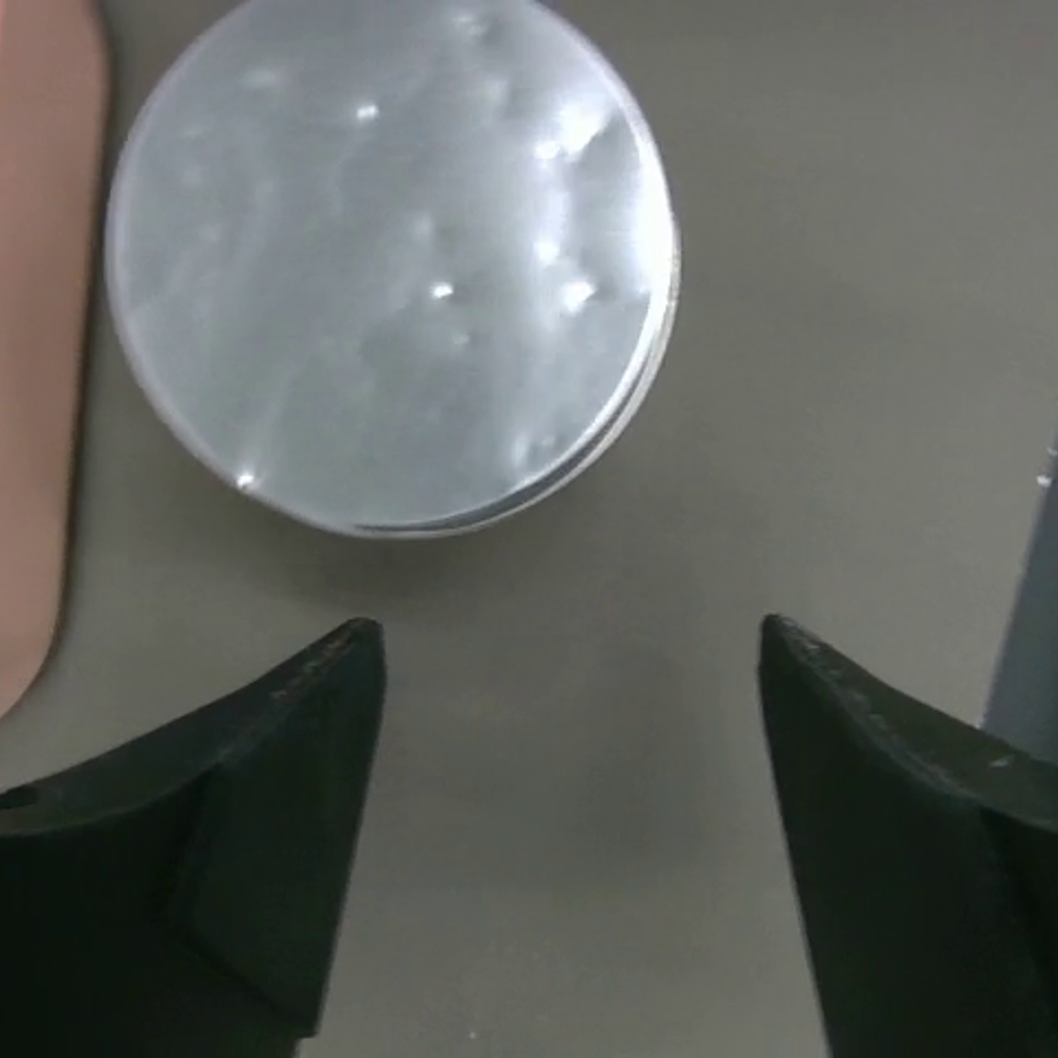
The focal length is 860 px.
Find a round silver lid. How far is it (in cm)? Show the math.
Pixel: (391, 252)
Edges: (106, 267), (675, 267)
Size in the image = 675 - 106 = 569 px
True size ≈ 8.3 cm
Distance from the camera = focal length · true size / size in the image = 860 · 8.3 / 569 = 12.5 cm
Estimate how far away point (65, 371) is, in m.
0.181
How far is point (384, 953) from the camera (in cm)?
19.2
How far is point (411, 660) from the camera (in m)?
0.192
